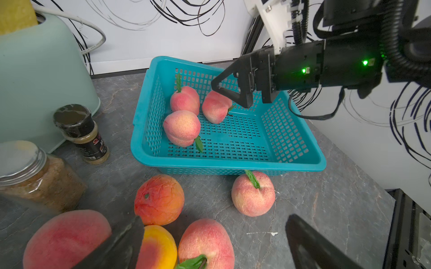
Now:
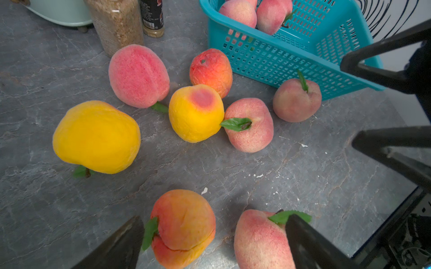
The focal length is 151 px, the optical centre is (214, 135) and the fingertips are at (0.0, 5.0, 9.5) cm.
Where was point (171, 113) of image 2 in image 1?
out of view
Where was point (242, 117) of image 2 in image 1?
[195, 256]
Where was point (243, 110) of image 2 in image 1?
[195, 247]
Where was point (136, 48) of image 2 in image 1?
[56, 232]
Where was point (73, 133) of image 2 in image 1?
out of view
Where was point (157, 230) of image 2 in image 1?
out of view
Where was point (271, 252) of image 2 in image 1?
out of view
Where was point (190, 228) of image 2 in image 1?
out of view
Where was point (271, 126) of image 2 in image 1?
[229, 255]
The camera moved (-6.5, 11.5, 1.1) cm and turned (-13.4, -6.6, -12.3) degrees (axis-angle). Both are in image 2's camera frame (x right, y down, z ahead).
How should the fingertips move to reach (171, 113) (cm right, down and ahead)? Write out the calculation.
Same point in image 1: out of view, so can't triangulate
Depth ≈ 20.1 cm
Right of the camera = (x − centre x) × depth / focal length = (171 − 214) × 20.1 / 151 = -5.7 cm
Down from the camera = (y − centre y) × depth / focal length = (113 − 135) × 20.1 / 151 = -2.9 cm
Offset = (right, down, depth) − fingertips = (-5.7, -2.9, 20.1) − (0.0, 5.0, 9.5) = (-5.7, -7.9, 10.6) cm
If I closed now, would that point be between the fingertips? no
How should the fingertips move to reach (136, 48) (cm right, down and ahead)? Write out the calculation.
Same point in image 1: (56, 232)
Lens distortion: small, but non-square pixels can throw off triangulation
Depth ≈ 17.8 cm
Right of the camera ≈ -9.2 cm
Down from the camera ≈ -9.7 cm
Offset = (right, down, depth) − fingertips = (-9.2, -9.7, 17.8) − (0.0, 5.0, 9.5) = (-9.2, -14.7, 8.3) cm
If I closed now, would that point be between the fingertips? no
